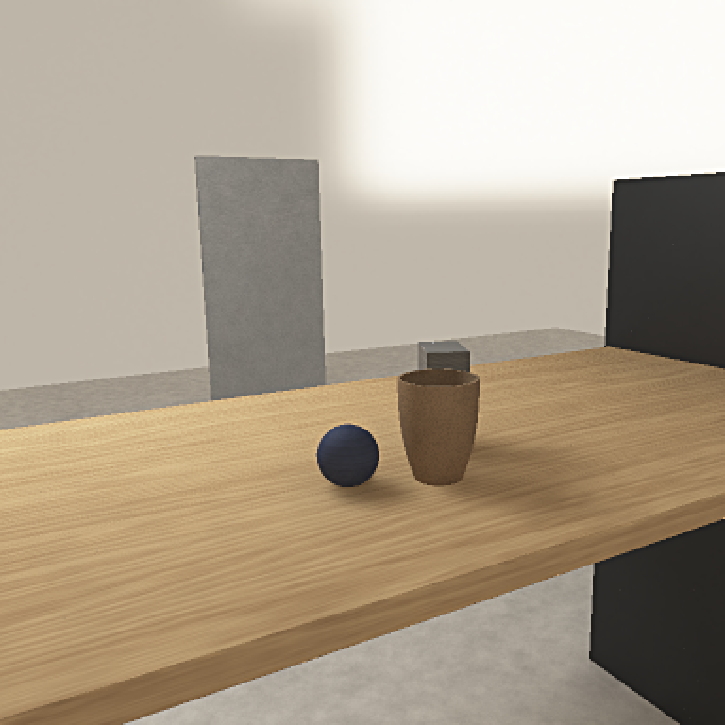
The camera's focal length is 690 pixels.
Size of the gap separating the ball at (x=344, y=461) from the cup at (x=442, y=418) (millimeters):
29 millimeters
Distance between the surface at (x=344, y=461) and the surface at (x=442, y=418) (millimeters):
109 millimeters
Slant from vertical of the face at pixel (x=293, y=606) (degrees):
90°
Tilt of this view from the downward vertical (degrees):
79°
